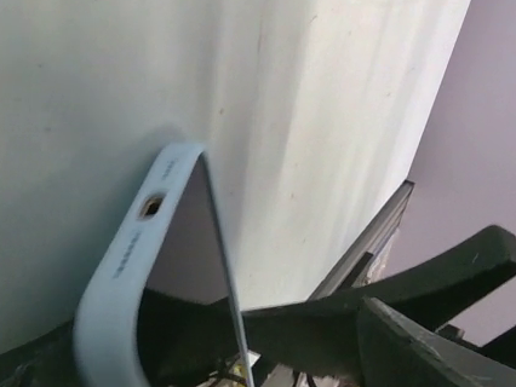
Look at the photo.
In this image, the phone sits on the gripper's left.
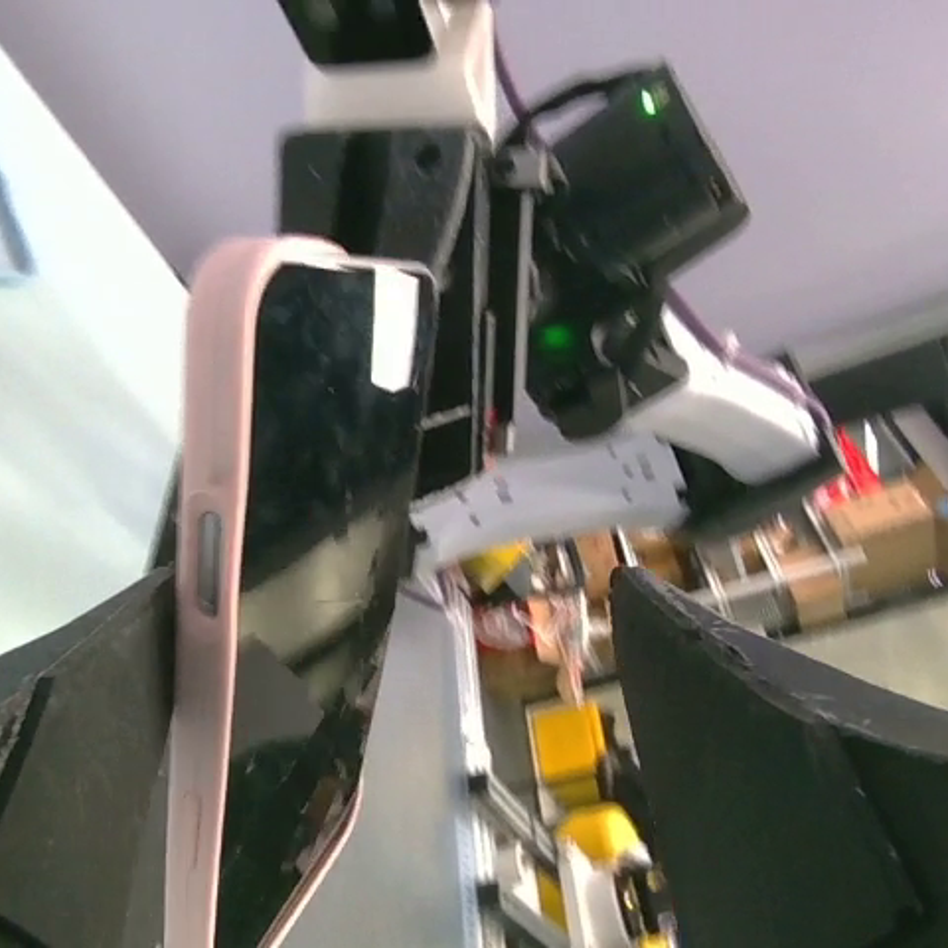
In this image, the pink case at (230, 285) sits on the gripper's left.
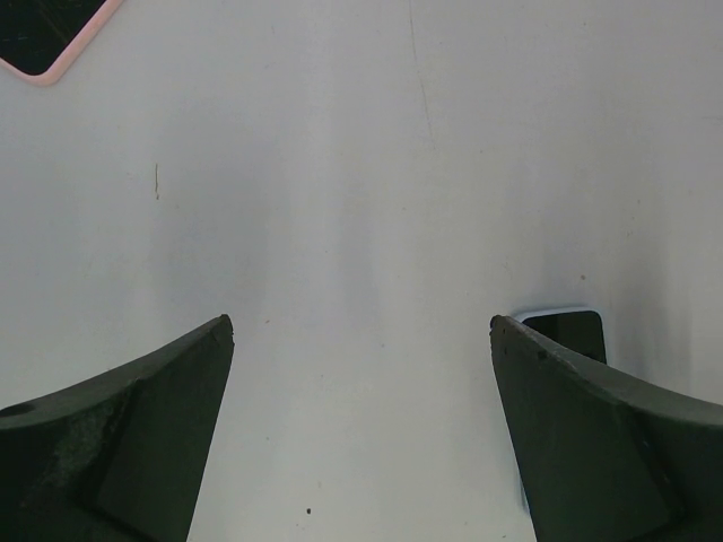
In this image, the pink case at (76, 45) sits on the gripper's left.
